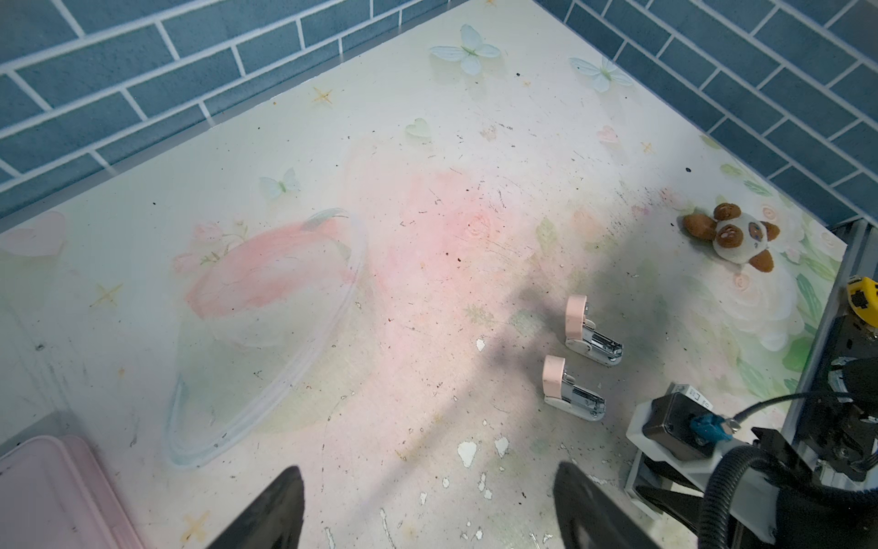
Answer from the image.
Measured against the claw, the stapler at (586, 340) lies right.
